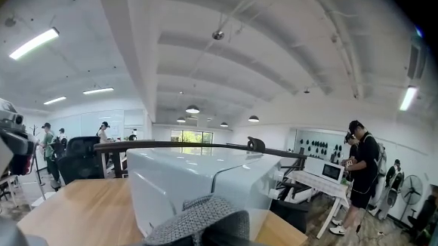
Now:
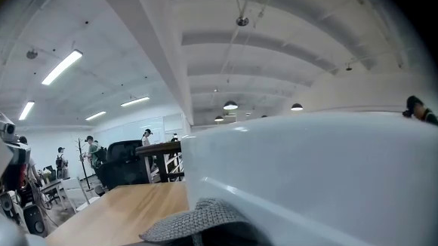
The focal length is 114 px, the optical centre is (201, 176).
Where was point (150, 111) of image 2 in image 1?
[112, 103]
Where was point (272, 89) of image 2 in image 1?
[235, 99]
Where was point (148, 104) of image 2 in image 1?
[111, 95]
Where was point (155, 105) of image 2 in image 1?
[118, 97]
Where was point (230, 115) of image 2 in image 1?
[192, 117]
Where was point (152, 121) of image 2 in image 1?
[112, 114]
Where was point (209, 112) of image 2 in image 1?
[172, 112]
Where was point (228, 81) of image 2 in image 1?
[195, 85]
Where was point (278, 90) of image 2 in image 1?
[239, 102]
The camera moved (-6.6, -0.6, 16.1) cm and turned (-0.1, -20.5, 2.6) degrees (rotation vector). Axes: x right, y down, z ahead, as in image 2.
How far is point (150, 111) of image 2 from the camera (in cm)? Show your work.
Same point in image 1: (112, 103)
Lens distortion: too large to triangulate
Depth by eye ≈ 474.4 cm
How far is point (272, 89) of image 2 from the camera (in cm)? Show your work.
Same point in image 1: (235, 99)
Lens distortion: too large to triangulate
Depth by eye ≈ 401.3 cm
